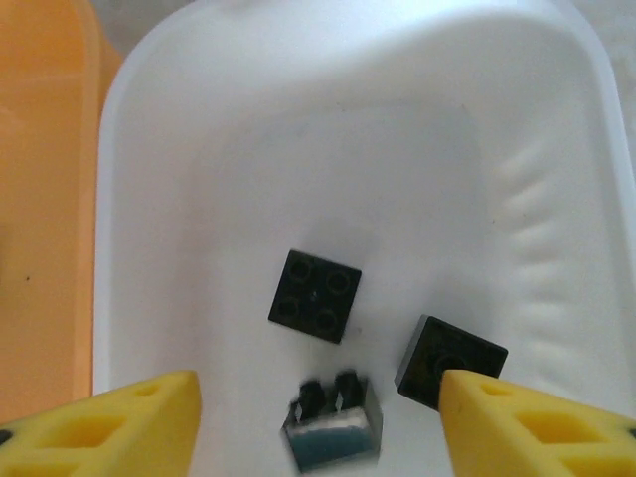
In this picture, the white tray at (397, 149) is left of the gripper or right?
Right
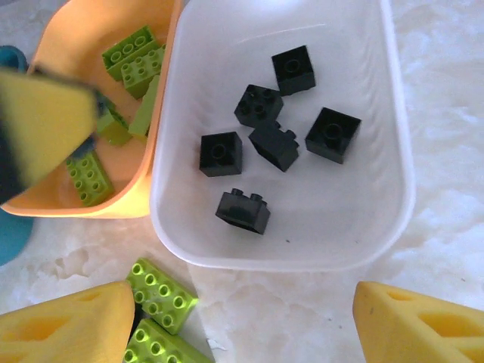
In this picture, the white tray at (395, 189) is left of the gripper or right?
Right
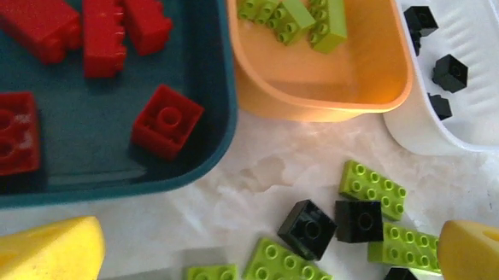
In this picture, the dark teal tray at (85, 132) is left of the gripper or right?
Left
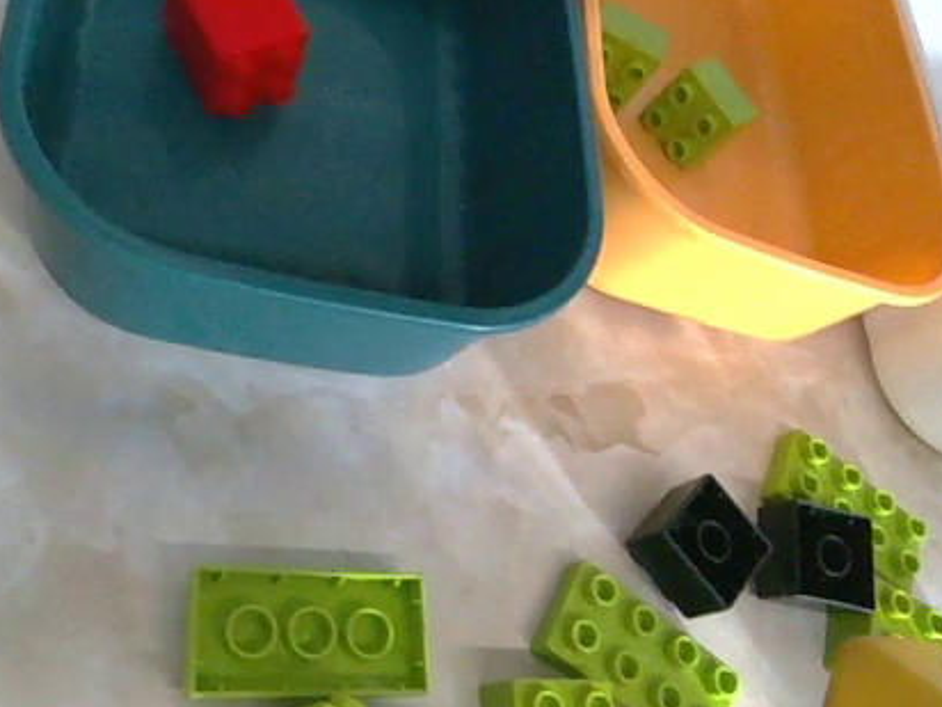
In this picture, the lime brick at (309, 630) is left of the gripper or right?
Left
